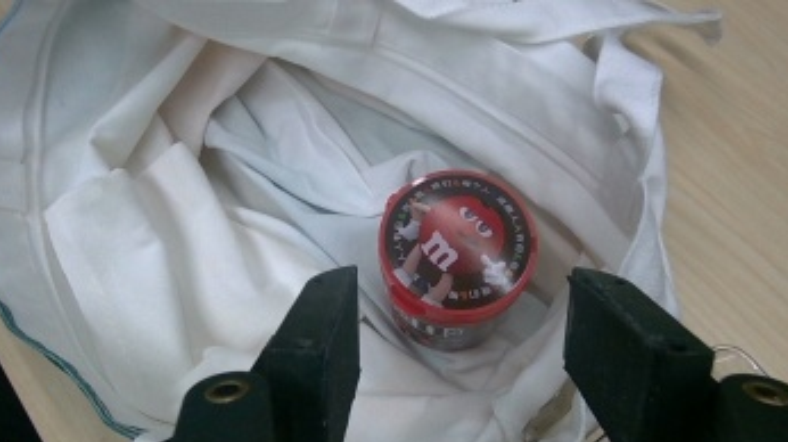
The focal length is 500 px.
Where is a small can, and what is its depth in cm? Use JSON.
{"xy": [456, 233], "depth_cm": 19.7}
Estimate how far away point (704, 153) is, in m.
0.30
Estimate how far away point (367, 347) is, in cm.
24.9
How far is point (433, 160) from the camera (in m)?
0.27
